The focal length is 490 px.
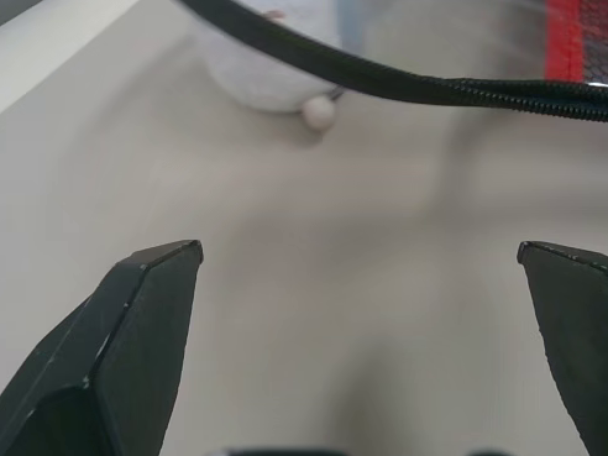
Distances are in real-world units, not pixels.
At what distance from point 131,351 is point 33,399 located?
0.013 meters

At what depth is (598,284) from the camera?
74mm

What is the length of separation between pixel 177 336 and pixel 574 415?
7.0 cm

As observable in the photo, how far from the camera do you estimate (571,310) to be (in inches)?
3.23

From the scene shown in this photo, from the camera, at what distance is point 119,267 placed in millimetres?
79

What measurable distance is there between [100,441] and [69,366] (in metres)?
0.010

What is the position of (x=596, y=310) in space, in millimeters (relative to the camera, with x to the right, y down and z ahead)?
(46, 13, 75)

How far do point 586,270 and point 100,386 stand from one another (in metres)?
0.074

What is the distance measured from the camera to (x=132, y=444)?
68 millimetres

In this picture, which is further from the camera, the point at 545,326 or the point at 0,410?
the point at 545,326

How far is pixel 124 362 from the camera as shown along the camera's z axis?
6.6 centimetres

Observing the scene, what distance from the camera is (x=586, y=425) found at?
0.078m

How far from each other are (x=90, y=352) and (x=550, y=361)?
0.260ft

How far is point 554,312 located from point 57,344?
8.2 centimetres

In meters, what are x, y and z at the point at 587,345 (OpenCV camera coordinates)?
(0.046, 0.019, 0.077)

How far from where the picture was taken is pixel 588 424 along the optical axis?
77mm

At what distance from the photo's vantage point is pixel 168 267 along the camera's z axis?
85mm

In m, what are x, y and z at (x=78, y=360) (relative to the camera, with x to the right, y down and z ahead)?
(-0.028, 0.016, 0.061)

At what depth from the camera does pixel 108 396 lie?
0.061 meters
